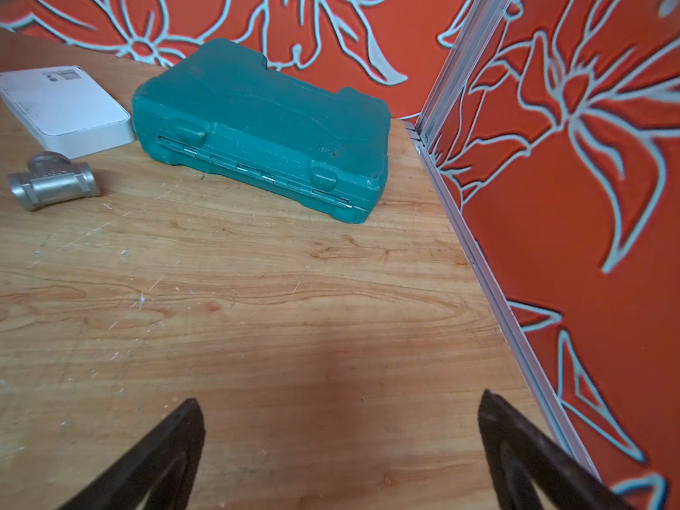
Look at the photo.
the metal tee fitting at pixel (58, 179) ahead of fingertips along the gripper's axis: 14.8 centimetres
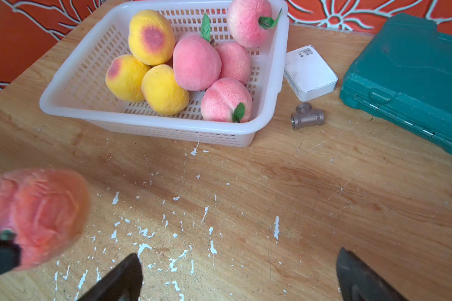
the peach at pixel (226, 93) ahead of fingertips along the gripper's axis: 23.2 centimetres
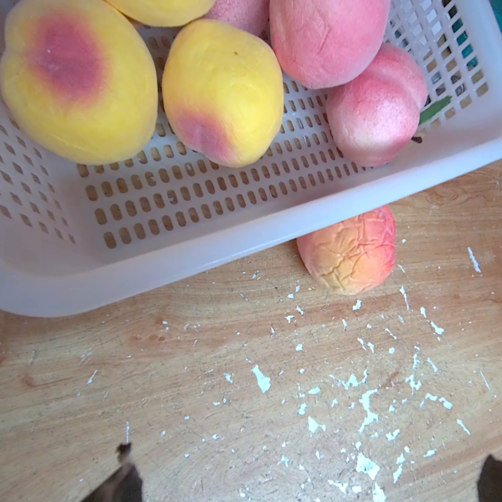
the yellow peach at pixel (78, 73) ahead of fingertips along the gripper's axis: 12.9 centimetres
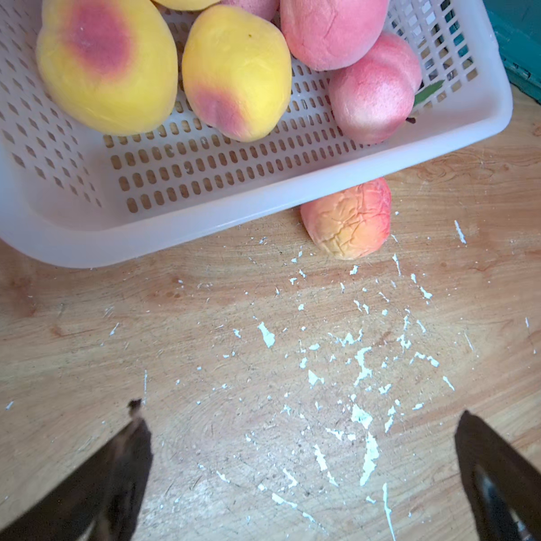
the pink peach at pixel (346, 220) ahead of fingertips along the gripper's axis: 15.2 centimetres
